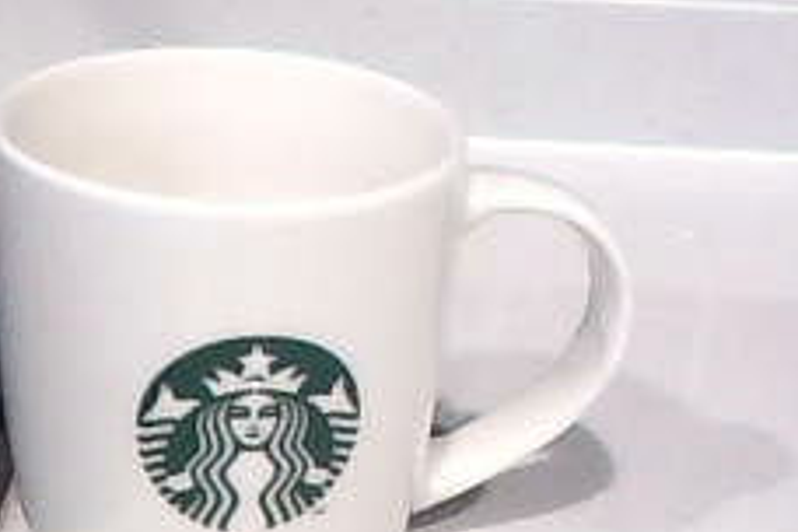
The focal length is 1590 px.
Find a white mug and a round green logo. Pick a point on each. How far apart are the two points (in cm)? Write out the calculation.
White mug: at (229, 229), depth ~ 25.3 cm
Round green logo: at (246, 425), depth ~ 27.3 cm
Difference across the image ~ 3.2 cm
Depth difference = 27.3 - 25.3 = 2.0 cm
Distance = sqrt(difference across the image**2 + depth difference**2) = sqrt(3.2**2 + 2.0**2) = 3.8 cm
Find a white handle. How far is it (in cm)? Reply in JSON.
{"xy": [509, 432], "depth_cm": 32.8}
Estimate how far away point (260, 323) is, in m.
0.26
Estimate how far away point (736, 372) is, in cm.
40.9
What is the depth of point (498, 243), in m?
0.48
